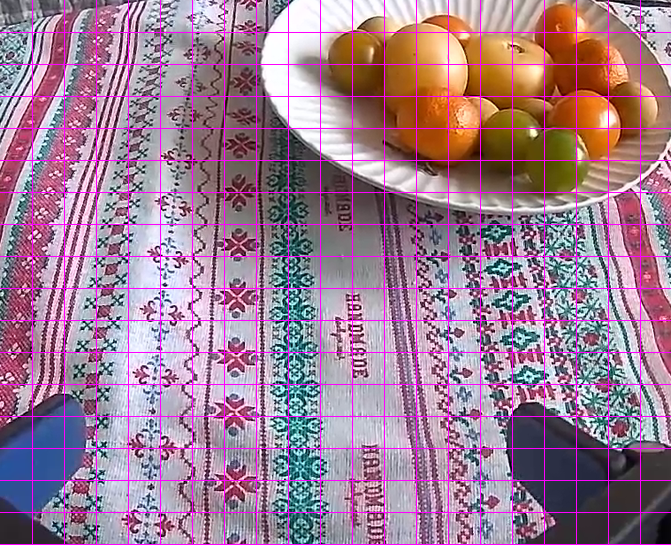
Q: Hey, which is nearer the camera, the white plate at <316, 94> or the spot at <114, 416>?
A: the spot at <114, 416>
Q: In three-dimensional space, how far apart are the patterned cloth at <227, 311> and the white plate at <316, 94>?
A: 12 cm
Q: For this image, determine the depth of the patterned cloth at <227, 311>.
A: 27 cm
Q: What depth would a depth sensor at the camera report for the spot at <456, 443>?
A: 24 cm
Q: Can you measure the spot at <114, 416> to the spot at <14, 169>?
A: 16 cm
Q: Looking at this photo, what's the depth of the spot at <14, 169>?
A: 31 cm
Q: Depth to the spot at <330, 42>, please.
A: 34 cm
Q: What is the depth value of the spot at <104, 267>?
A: 28 cm
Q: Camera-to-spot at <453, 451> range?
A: 23 cm
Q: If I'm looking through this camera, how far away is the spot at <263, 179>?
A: 31 cm
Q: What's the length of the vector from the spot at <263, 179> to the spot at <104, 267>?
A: 8 cm
